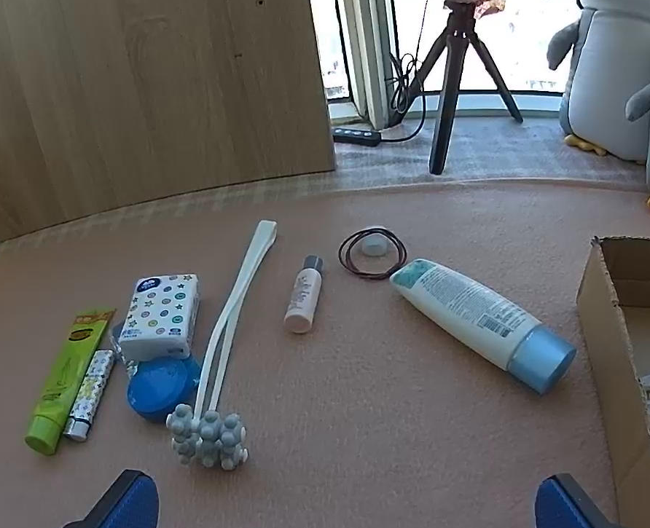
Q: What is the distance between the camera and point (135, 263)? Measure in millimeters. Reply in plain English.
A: The depth of point (135, 263) is 433mm.
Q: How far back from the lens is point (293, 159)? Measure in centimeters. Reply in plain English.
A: The depth of point (293, 159) is 49.1cm.
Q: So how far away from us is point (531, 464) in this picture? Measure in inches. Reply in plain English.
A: Seen from the camera, point (531, 464) lies at a depth of 8.5in.
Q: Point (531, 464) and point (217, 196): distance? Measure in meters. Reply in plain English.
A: distance from point (531, 464) to point (217, 196) is roughly 0.414m
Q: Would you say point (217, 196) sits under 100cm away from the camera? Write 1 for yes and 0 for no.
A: 1
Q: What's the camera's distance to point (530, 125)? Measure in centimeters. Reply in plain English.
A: Seen from the camera, point (530, 125) lies at a depth of 53.0cm.
